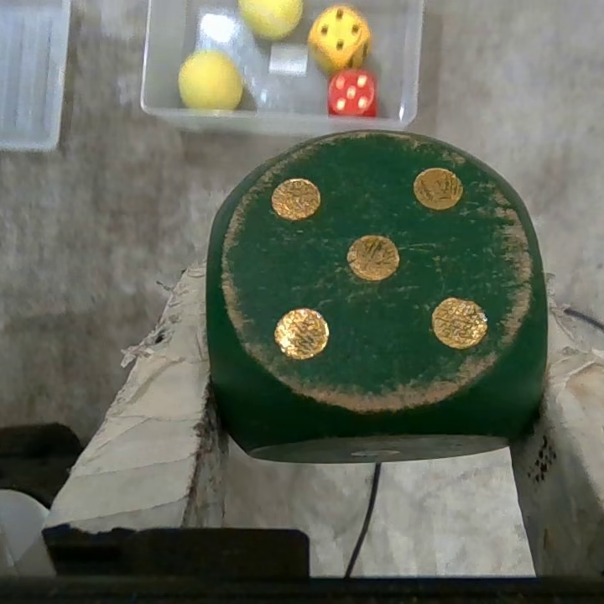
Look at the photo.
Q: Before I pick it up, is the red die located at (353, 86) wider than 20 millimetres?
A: Yes.
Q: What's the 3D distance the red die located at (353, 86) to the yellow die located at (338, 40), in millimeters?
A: 49 millimetres.
